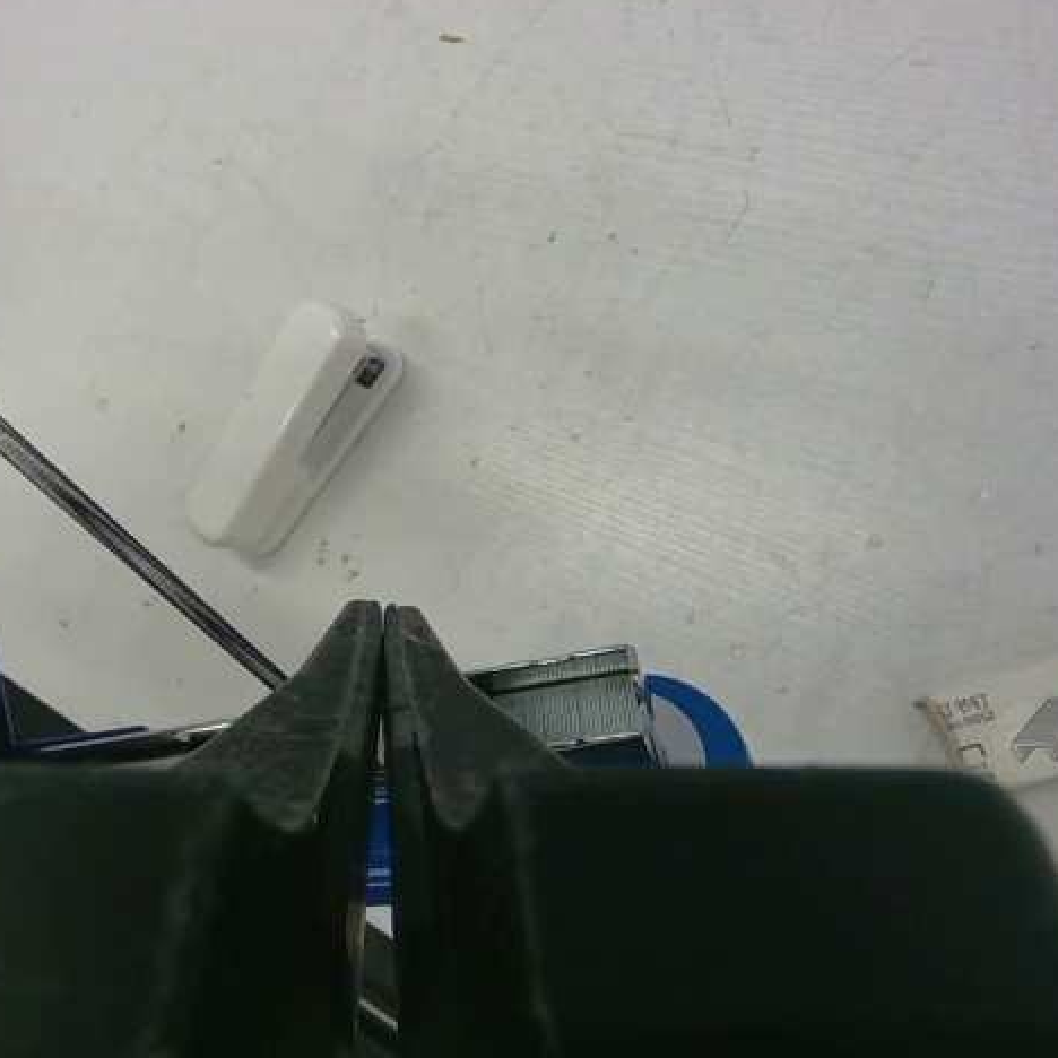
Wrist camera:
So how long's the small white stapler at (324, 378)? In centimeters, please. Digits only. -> 10.1
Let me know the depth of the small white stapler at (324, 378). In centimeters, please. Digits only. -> 32.8
